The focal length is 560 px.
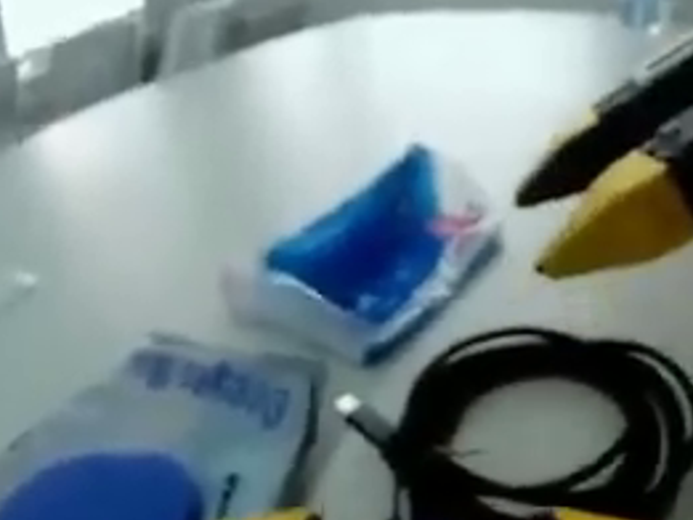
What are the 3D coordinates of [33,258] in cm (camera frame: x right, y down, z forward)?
(-25.3, -0.3, 40.3)

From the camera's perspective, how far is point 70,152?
70.8 cm

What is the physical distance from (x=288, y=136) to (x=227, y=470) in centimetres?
43.2

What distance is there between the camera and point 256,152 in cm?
53.5

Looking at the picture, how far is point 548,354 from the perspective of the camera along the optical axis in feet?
0.712

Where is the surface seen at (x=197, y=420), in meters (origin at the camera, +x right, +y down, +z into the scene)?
(-0.059, 0.061, 0.209)

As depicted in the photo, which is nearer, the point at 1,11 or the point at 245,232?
the point at 245,232

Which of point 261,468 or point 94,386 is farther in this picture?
point 94,386

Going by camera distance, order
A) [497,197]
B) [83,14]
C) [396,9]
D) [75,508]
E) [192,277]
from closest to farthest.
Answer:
1. [75,508]
2. [192,277]
3. [497,197]
4. [396,9]
5. [83,14]

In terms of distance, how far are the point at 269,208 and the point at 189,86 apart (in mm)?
709

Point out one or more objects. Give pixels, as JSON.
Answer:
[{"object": "cable", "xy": [556, 441]}]

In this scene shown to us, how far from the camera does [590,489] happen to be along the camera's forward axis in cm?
15.6

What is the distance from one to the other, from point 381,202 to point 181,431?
153 mm

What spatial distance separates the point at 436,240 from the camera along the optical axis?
0.309 meters

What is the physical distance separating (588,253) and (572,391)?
0.076 meters

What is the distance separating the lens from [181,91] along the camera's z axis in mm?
952

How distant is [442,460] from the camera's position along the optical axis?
17.0cm

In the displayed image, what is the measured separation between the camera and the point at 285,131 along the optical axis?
1.925 ft
